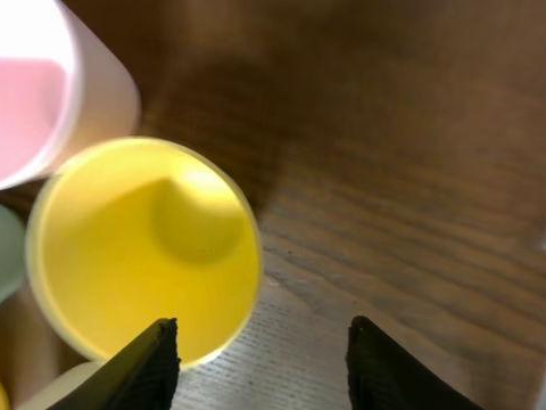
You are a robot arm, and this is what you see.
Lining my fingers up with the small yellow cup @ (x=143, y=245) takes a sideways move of 5.3 cm left.
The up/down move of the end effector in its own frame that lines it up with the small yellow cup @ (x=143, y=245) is 2.4 cm down.
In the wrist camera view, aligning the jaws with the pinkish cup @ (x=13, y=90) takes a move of 11.0 cm left and 4.6 cm up.
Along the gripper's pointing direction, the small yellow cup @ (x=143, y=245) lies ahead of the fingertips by 8.2 cm.
